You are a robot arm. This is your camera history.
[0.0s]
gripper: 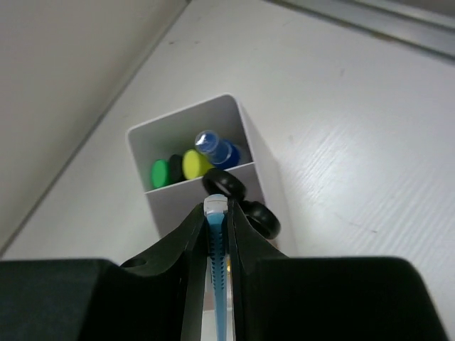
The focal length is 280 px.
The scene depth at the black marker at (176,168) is 9.0 inches.
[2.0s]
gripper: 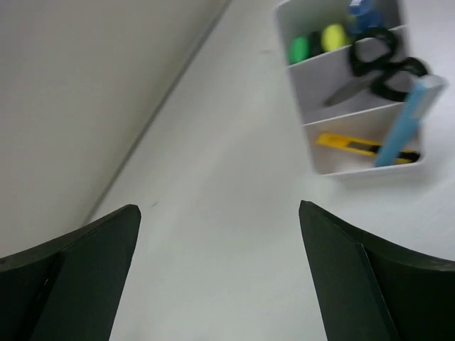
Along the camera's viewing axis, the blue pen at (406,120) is 9.0 inches out.
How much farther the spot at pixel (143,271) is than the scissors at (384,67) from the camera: 10.9 inches.
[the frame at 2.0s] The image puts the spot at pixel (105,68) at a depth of 17.0 inches.
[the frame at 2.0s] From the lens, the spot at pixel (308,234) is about 5.3 inches away.
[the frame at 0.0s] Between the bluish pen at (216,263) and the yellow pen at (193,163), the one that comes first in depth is the bluish pen.
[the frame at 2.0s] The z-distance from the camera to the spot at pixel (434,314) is 2.2 inches.
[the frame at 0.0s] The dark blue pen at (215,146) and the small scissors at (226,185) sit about 1.4 inches from each other.
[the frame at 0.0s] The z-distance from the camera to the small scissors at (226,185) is 6.7 inches.
